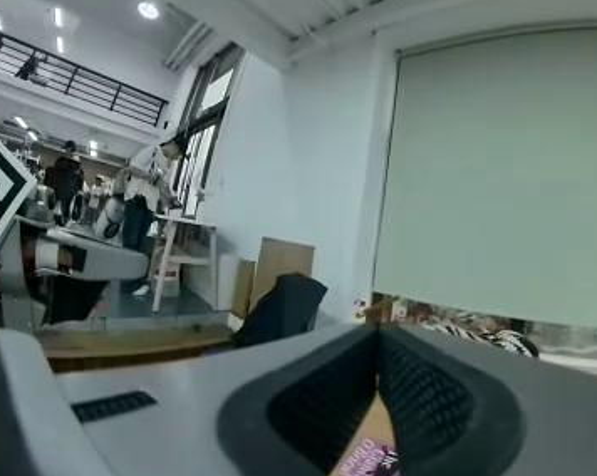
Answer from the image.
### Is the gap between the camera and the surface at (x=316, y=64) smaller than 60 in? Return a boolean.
False

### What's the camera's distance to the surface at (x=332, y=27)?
It's 67.5 in away.

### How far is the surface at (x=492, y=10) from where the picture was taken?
Roughly 34.1 in.

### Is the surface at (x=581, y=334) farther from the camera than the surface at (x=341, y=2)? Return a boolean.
False

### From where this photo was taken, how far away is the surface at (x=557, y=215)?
Its depth is about 31.2 in.

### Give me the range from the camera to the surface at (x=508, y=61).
36.5 in or so.

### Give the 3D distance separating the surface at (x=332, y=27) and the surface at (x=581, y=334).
It comes to 115.9 in.

